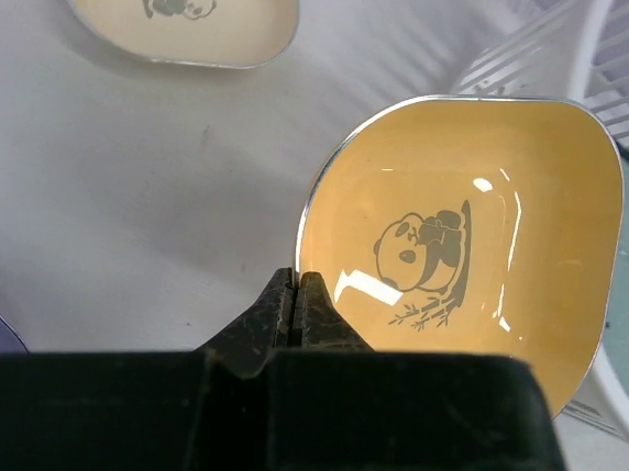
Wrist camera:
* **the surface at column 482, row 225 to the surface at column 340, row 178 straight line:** 3 in
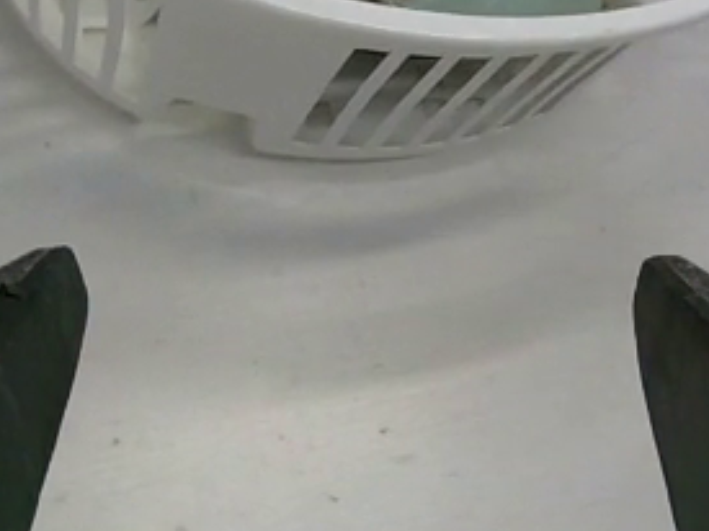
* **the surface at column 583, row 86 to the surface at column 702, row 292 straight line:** 19 in
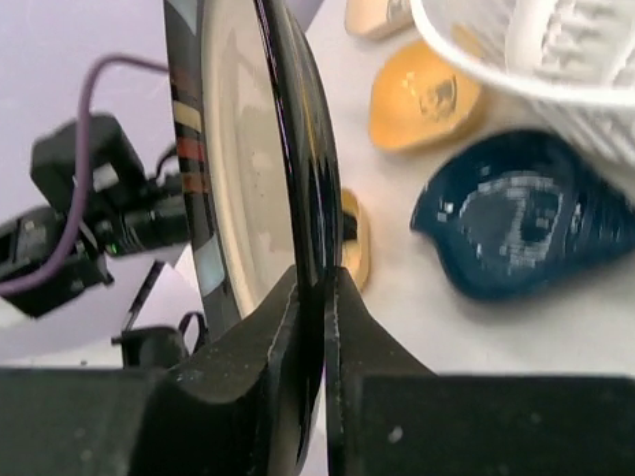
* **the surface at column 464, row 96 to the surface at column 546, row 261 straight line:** 9 in
